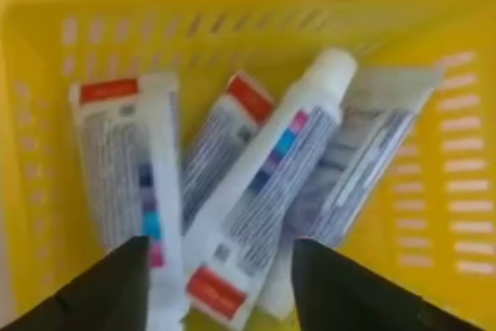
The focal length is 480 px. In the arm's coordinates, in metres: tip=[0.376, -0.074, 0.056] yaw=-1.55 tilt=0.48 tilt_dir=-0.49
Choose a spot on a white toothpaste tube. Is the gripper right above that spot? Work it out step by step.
White toothpaste tube: pixel (230, 243)
Where the gripper would land: (187, 239)
Offset right in the picture ≈ 0.014 m
Offset up in the picture ≈ -0.001 m
Picture right, in the arm's axes = (cos(yaw), sin(yaw)) = (cos(-1.55), sin(-1.55)) = (0.021, -1.000)
Picture up, in the arm's axes = (-sin(yaw), cos(yaw)) = (1.000, 0.021)
Move = offset right * picture right + offset up * picture up = 0.014 * (0.021, -1.000) + (-0.001) * (1.000, 0.021) = (-0.001, -0.014) m
Goal = tip + move = (0.376, -0.074) + (-0.001, -0.014) = (0.375, -0.088) m
Length of the move = sqrt((-0.001)^2 + (-0.014)^2) = 0.014 m
Lined up (within 0.02 m)? 0.014 < 0.02, so yes
